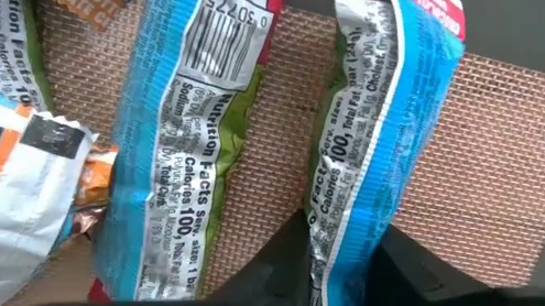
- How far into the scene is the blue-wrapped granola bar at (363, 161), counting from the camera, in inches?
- It's roughly 2.9 in from the lens.
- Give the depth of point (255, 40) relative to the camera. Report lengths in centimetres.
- 8.1 cm.
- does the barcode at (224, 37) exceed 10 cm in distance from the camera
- No.
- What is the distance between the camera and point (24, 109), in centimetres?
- 7.5 cm.
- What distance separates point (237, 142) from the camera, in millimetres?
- Maybe 97 mm.
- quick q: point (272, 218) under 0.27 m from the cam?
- Yes.
